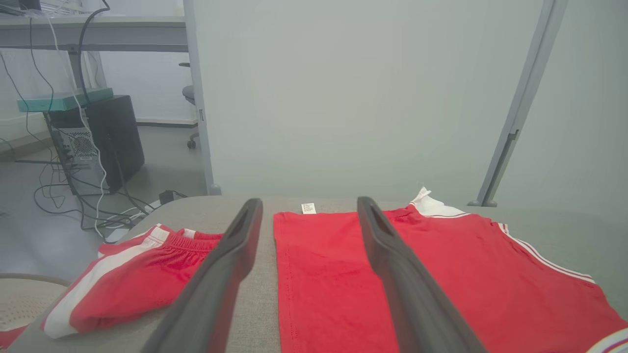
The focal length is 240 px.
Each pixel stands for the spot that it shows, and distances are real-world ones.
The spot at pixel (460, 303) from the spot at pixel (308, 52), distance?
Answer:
68.6 cm
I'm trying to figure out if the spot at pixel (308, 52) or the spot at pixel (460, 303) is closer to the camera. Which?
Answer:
The spot at pixel (460, 303)
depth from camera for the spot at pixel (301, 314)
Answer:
26.9 cm
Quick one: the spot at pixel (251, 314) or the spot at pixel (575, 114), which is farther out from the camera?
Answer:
The spot at pixel (575, 114)
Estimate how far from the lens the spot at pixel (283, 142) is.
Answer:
79.5 cm
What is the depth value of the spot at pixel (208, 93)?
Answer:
73.6 cm
